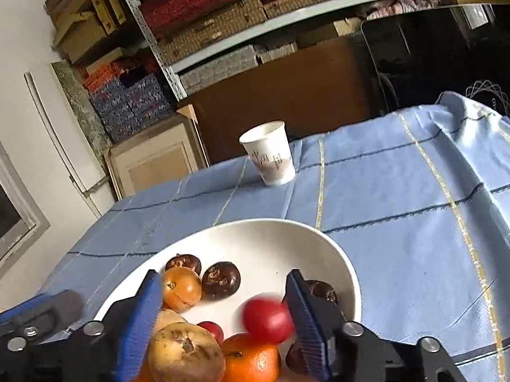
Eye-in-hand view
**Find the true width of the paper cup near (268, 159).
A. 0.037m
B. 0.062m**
B.

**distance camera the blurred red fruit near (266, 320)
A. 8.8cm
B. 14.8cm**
B.

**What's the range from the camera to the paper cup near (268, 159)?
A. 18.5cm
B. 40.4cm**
B.

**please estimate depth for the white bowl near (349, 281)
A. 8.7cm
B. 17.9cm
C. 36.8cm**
B.

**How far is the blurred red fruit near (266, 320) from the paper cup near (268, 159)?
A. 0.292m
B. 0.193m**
A.

